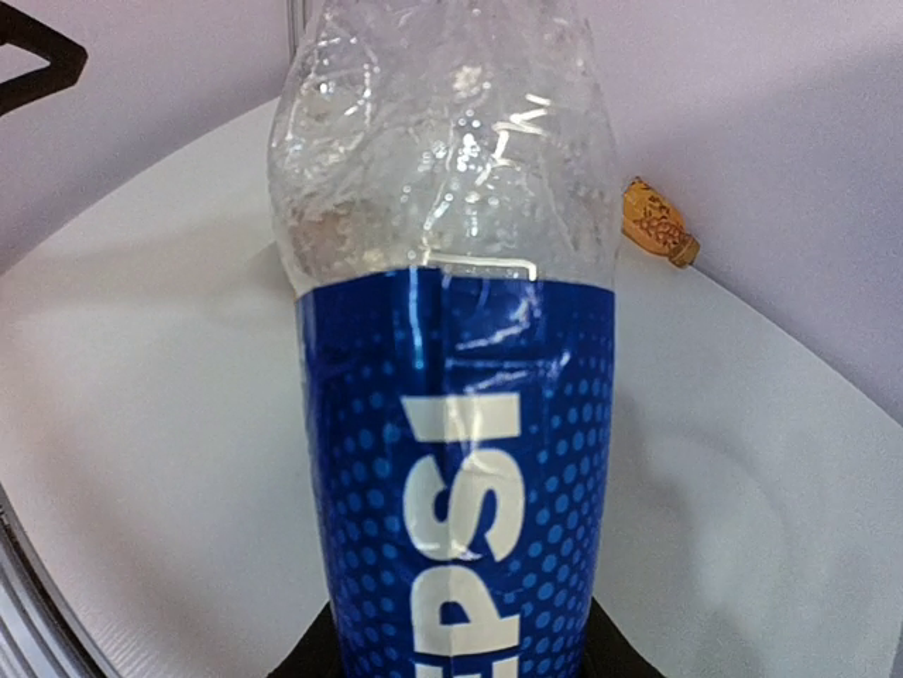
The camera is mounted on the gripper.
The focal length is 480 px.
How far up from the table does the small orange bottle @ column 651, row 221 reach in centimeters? It's 7 centimeters tall.
